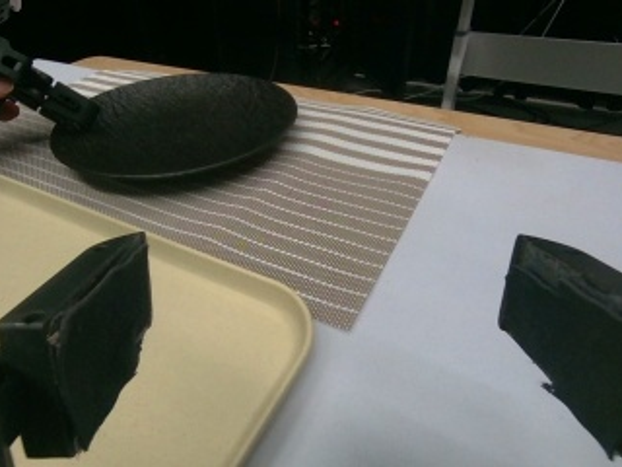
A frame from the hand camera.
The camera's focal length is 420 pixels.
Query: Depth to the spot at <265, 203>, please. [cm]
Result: ~29 centimetres
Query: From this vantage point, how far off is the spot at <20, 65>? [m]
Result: ~0.32 metres
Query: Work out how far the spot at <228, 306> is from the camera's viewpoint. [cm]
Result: ~22 centimetres
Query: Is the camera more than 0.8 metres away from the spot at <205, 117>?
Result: No
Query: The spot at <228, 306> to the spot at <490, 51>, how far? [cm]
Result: ~161 centimetres
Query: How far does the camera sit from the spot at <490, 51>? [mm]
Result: ~1516 millimetres
